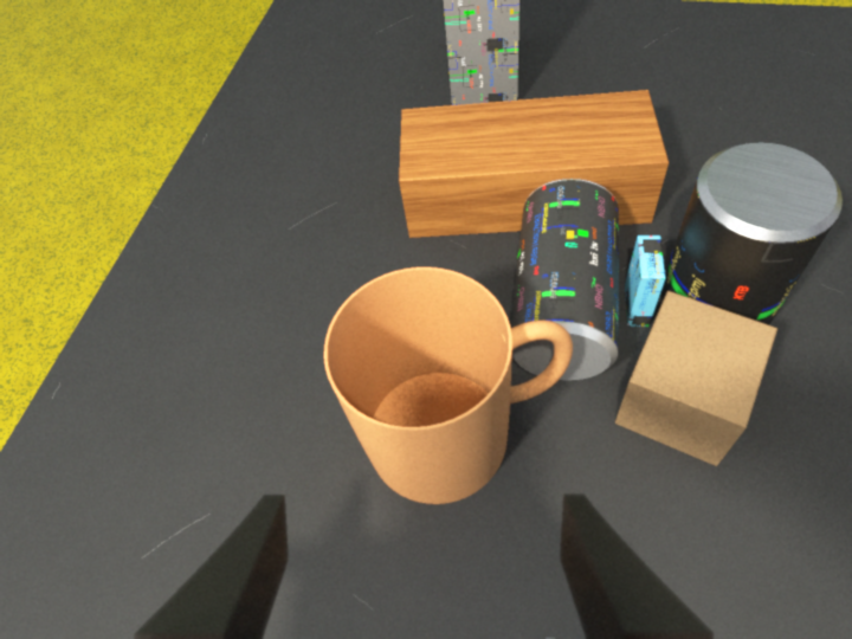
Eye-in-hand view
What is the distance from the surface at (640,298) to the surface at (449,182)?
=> ~15.1 centimetres
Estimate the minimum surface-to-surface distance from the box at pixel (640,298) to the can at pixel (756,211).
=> ~1.0 centimetres
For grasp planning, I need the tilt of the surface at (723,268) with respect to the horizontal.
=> ~90 degrees
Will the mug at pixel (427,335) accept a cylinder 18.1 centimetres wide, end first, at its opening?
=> no
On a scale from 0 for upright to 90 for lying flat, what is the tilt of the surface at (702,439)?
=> ~0 degrees
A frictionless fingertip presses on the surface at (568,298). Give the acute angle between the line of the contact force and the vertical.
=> ~1 degree
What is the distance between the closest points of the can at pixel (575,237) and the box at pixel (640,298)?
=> ~0.9 centimetres
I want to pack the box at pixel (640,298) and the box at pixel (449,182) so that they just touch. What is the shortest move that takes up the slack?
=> ~5.6 centimetres
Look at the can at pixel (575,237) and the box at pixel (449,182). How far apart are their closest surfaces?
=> ~0.5 centimetres
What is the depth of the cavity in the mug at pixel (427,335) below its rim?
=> ~11.1 centimetres
